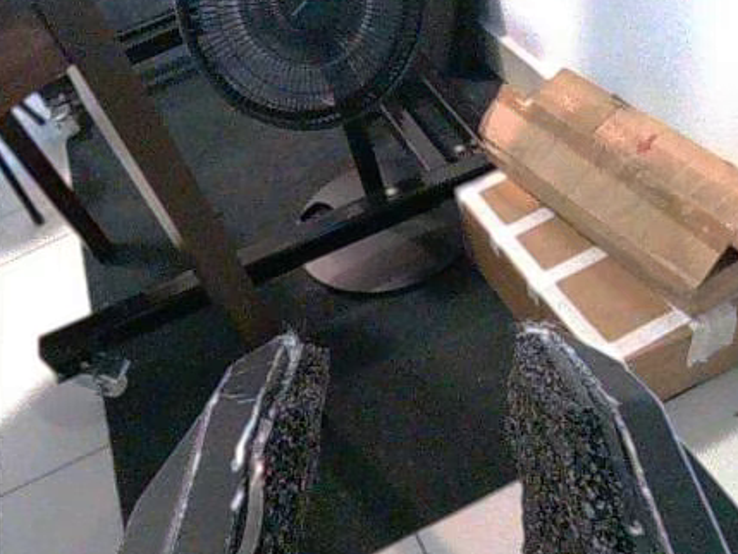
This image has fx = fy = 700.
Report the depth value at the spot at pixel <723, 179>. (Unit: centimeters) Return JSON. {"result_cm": 86.6}
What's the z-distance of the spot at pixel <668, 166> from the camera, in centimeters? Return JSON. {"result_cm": 90.6}
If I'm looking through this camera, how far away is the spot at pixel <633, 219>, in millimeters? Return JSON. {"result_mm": 859}
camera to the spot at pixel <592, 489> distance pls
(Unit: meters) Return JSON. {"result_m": 0.077}
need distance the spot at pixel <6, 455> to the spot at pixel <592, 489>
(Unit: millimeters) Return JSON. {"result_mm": 1215}
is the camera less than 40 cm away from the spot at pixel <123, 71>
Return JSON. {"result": false}
